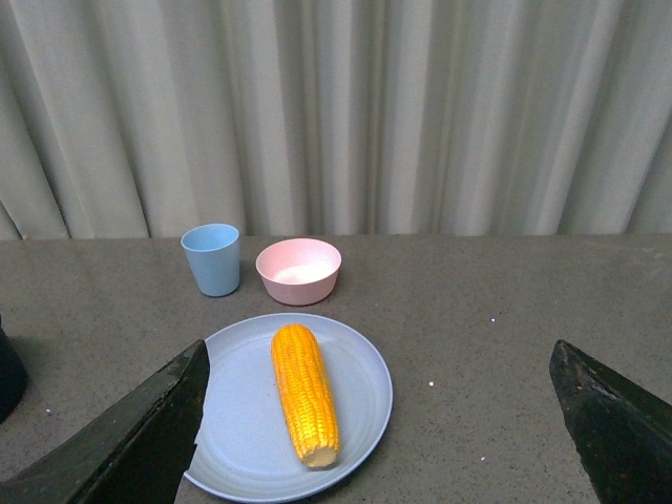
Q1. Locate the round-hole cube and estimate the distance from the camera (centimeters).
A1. This photo doesn't show any round-hole cube.

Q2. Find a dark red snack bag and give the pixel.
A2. I can't spot any dark red snack bag.

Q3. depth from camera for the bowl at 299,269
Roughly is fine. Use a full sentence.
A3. Looking through the camera, the bowl at 299,269 is about 64 cm away.

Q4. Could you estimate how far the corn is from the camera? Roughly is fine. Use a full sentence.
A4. Along the camera's viewing axis, the corn is 38 cm out.

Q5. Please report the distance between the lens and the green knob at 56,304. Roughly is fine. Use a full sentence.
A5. I don't see any green knob in this image.

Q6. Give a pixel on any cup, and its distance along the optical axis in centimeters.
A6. 212,259, 55 cm

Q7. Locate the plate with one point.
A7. 357,411

